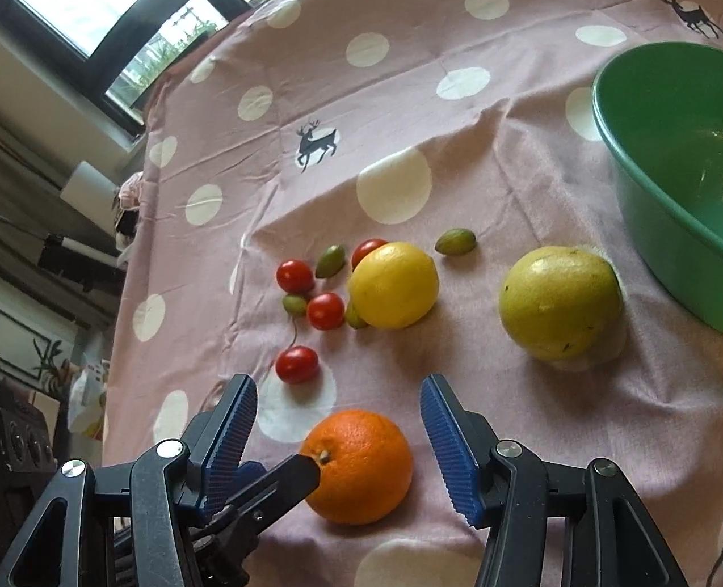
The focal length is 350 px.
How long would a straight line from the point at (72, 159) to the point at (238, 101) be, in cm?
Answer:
approx. 105.0 cm
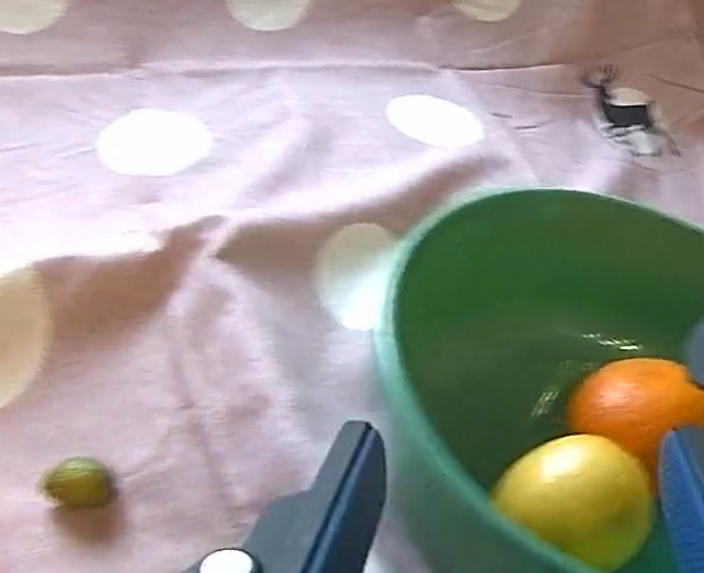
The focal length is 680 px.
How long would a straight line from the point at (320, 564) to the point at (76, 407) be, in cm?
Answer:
approx. 19.4 cm
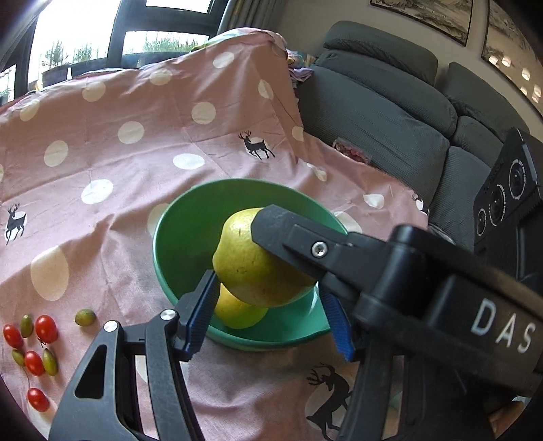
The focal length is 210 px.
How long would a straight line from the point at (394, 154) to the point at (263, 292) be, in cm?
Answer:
approx. 62.8 cm
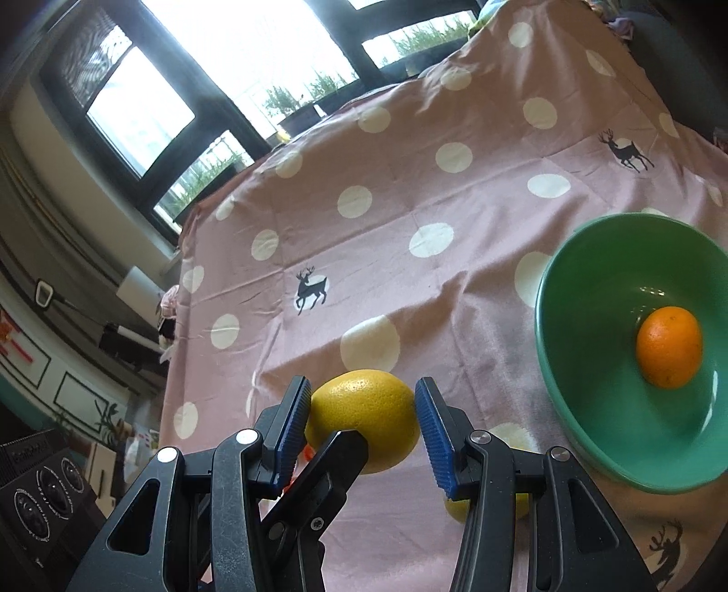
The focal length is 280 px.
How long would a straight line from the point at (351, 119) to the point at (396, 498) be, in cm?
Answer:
approx. 60.3 cm
